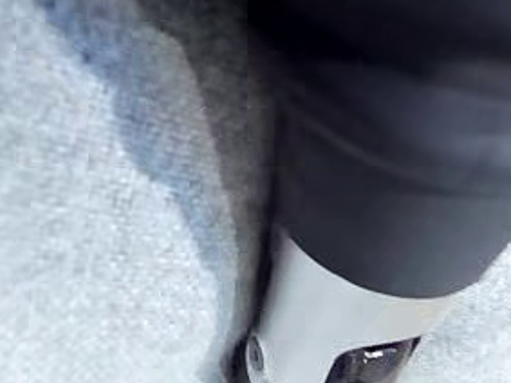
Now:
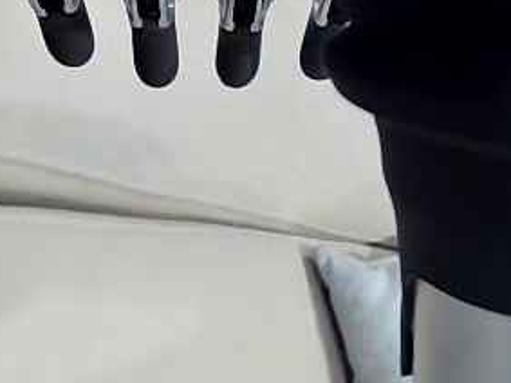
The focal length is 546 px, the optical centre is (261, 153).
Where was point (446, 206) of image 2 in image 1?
on the gripper
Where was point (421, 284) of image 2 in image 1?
on the gripper
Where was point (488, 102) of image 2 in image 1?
on the gripper
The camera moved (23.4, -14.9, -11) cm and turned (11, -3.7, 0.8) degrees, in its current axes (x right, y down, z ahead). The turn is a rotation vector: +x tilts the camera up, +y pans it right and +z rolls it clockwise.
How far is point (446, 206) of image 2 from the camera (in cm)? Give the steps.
Match in image 1: it moves with the camera, so can't triangulate
Depth by eye: about 6.0 cm
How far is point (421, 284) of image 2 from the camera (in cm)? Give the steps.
Match in image 1: it moves with the camera, so can't triangulate
Depth by eye: about 7.1 cm
